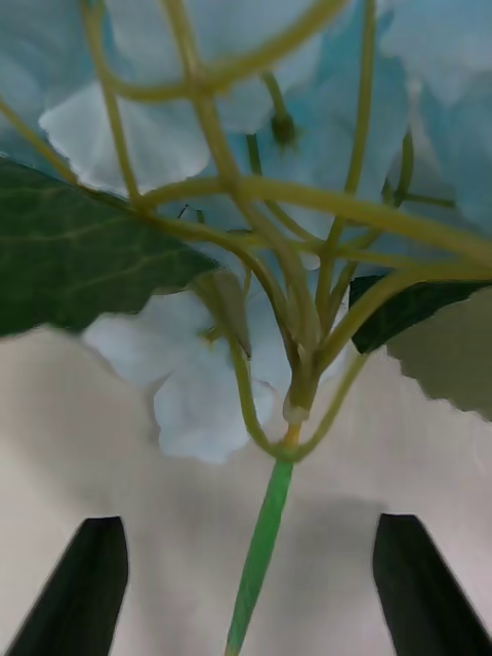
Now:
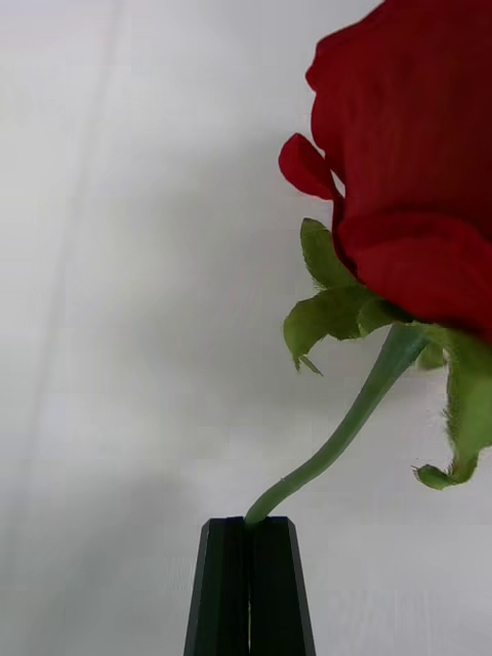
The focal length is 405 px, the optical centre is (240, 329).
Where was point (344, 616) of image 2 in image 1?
out of view
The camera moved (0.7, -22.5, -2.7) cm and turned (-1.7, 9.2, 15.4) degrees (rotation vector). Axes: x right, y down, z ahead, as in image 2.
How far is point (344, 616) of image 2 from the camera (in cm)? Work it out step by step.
In image 1: out of view, so can't triangulate
Depth ≈ 13.1 cm
